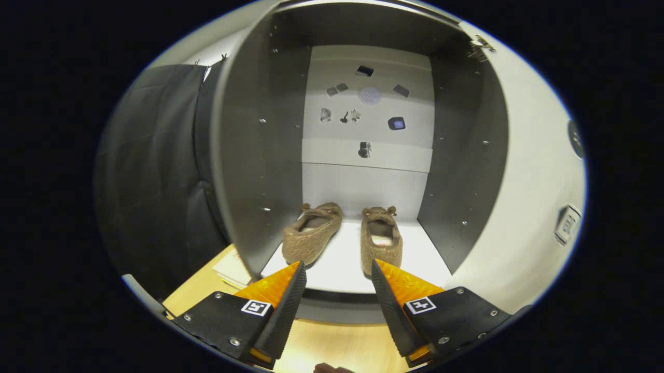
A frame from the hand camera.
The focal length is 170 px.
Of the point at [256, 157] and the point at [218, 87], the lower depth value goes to the point at [218, 87].
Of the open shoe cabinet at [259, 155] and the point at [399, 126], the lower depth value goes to the open shoe cabinet at [259, 155].
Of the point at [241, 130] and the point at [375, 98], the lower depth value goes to the point at [241, 130].
